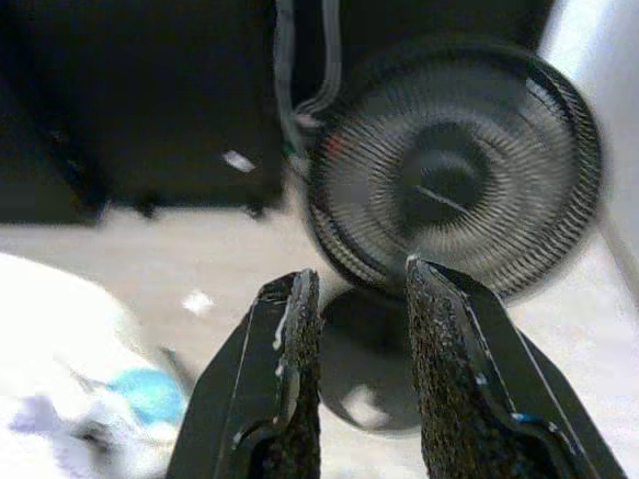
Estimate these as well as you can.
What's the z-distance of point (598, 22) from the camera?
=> 989 mm, roughly.
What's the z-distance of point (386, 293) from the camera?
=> 595 mm, roughly.
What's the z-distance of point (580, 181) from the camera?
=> 478 mm, roughly.
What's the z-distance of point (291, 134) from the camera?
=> 999 mm, roughly.
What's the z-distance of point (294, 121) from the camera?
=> 1002 mm, roughly.
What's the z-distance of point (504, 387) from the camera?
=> 61 mm, roughly.
